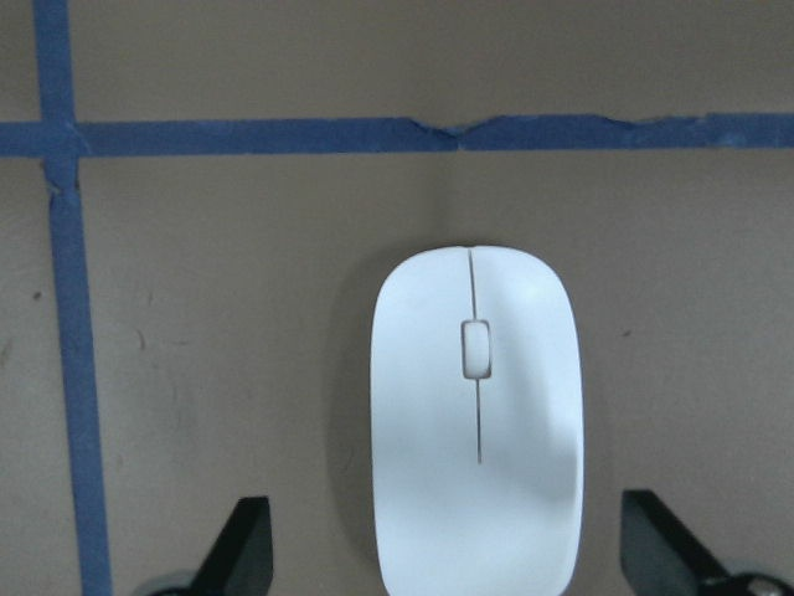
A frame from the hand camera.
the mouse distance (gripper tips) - 27 mm
